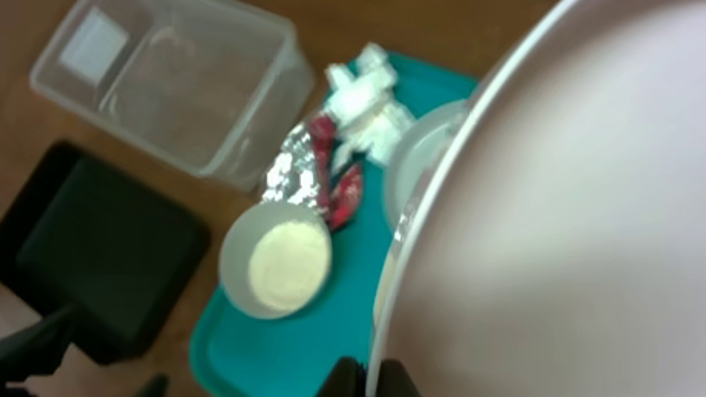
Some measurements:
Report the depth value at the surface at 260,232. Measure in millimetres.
About 542 mm from the camera.

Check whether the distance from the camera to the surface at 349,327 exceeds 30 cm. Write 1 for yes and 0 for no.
1

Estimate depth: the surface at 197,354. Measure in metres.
0.529 m.

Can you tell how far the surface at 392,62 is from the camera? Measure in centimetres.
Roughly 57.1 cm.

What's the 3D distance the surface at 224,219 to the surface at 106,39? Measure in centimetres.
I'd say 31.1 cm.

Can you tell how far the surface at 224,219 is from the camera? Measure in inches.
Looks like 23.0 in.

